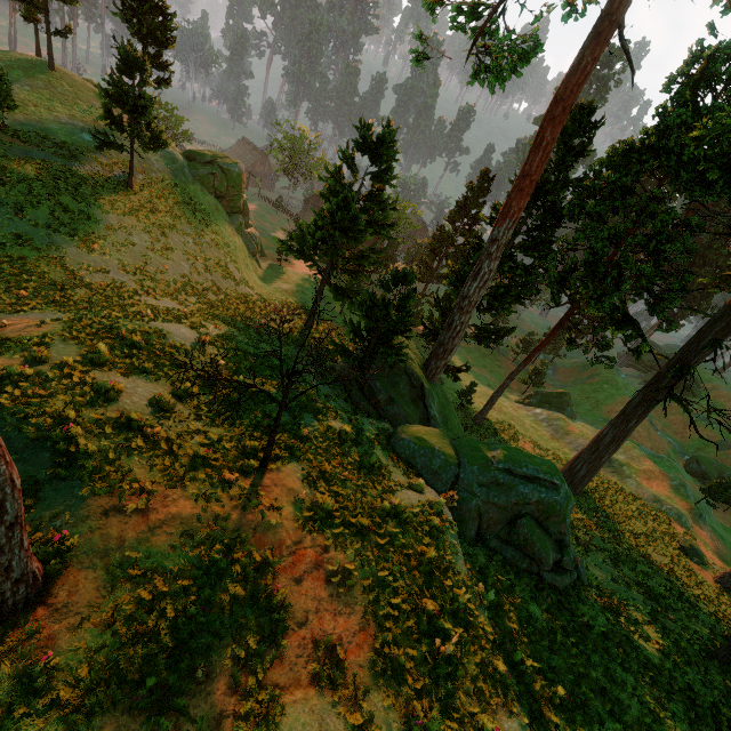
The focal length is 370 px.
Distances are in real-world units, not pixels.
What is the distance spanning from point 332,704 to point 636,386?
71340 millimetres

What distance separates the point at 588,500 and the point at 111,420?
32.2 m

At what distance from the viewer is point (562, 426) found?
3941 cm

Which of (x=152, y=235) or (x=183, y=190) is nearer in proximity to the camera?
(x=152, y=235)

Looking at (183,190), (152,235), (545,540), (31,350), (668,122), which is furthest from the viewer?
(183,190)

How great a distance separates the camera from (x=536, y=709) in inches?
348

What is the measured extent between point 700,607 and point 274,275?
1767 inches

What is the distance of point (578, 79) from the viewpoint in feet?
59.6

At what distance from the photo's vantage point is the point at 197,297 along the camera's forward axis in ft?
83.4

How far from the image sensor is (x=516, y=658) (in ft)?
32.9

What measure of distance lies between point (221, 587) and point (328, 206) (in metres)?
22.8

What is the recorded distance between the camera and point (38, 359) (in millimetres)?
10352

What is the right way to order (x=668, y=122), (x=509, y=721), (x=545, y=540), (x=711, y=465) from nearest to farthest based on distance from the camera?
(x=509, y=721) → (x=545, y=540) → (x=668, y=122) → (x=711, y=465)

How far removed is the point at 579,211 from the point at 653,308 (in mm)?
8050

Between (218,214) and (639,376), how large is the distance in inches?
2976

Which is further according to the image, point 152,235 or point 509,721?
point 152,235

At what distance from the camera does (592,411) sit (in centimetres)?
5159

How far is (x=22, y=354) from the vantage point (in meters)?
10.7

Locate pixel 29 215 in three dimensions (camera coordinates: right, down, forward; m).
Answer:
(-18.08, -8.07, 19.64)

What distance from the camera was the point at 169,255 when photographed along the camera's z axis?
26422mm

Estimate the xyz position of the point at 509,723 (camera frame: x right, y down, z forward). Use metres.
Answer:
(3.14, 7.77, 7.93)

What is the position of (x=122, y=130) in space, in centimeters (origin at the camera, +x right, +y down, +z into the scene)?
(-1718, -1662, 2588)

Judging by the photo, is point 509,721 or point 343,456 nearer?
point 509,721
